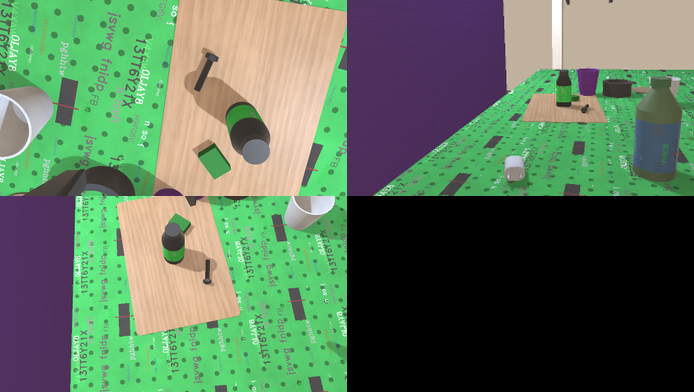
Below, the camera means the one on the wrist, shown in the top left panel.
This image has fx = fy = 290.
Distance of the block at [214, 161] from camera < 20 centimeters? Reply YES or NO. NO.
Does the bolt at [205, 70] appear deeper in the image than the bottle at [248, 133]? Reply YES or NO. YES.
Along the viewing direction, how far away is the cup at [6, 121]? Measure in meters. 0.421
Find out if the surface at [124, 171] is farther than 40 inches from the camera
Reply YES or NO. NO.
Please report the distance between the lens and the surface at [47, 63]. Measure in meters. 0.417
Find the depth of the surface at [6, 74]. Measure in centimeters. 42.7
